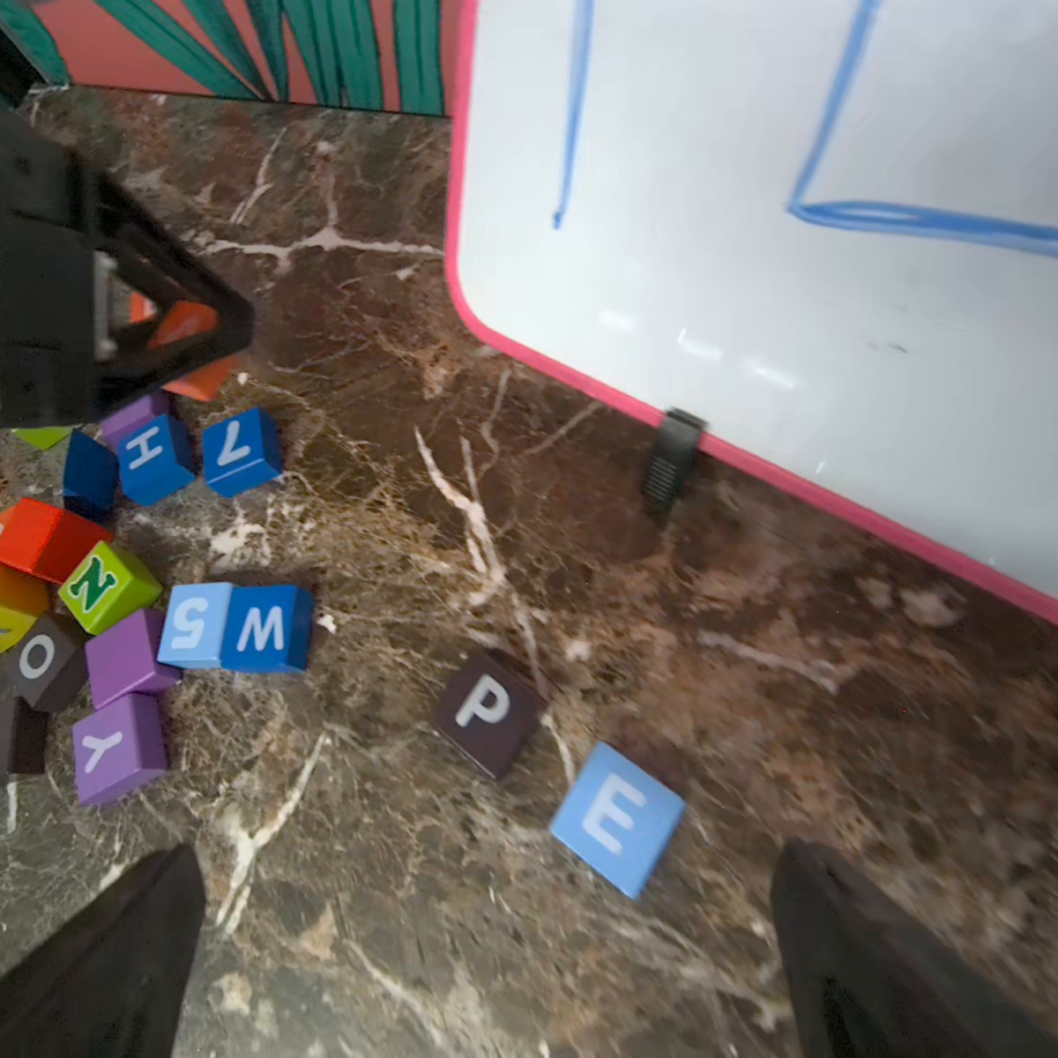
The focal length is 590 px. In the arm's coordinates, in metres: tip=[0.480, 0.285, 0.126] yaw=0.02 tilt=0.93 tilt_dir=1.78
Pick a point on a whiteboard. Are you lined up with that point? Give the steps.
Whiteboard: at (946, 240)
Spot straight below the gripper: (564, 866)
Error right in the image ≈ 0.107 m
Error up in the image ≈ 0.124 m
Image right, in the arm's axes = (cos(yaw), sin(yaw)) = (cos(0.02), sin(0.02)) = (1.000, 0.020)
Image up, in the arm's axes = (-sin(yaw), cos(yaw)) = (-0.020, 1.000)
Move = error right × image right + error up × image up = 0.107 × (1.000, 0.020) + 0.124 × (-0.020, 1.000) = (0.105, 0.126) m
Target = tip + move = (0.480, 0.285) + (0.105, 0.126) = (0.585, 0.411) m
Length of the move = √(0.105² + 0.126²) = 0.164 m
Lined up (within 0.02 m)? 0.164 ≥ 0.02, so no
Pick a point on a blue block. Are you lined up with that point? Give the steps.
Blue block: at (617, 821)
Spot straight below the gripper: (564, 866)
Error right in the image ≈ 0.018 m
Error up in the image ≈ 0.012 m
Image right, in the arm's axes = (cos(yaw), sin(yaw)) = (cos(0.02), sin(0.02)) = (1.000, 0.020)
Image up, in the arm's axes = (-sin(yaw), cos(yaw)) = (-0.020, 1.000)
Move = error right × image right + error up × image up = 0.018 × (1.000, 0.020) + 0.012 × (-0.020, 1.000) = (0.018, 0.012) m
Target = tip + move = (0.480, 0.285) + (0.018, 0.012) = (0.498, 0.297) m
Length of the move = √(0.018² + 0.012²) = 0.022 m
Lined up (within 0.02 m)? 0.022 ≥ 0.02, so no
